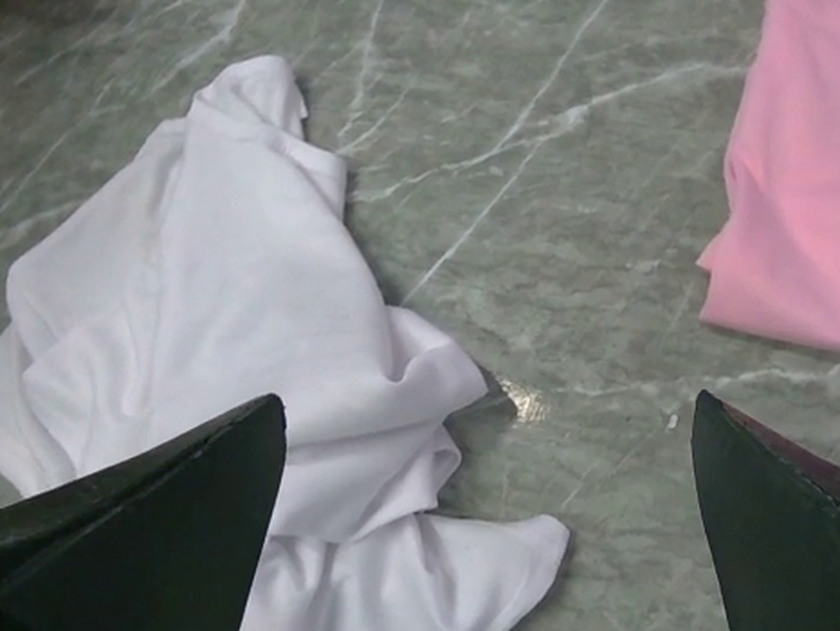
How far ahead of your fingertips is the white cloth at (210, 283), counting only the way the gripper faces? Give it in centimetres. Reply in plain English.
The forward offset of the white cloth at (210, 283) from the gripper's fingertips along the tool axis is 18.7 centimetres.

Is the white cloth at (210, 283) sitting left or right of the fingertips? Reply in plain English.
Relative to my fingers, the white cloth at (210, 283) is on my left.

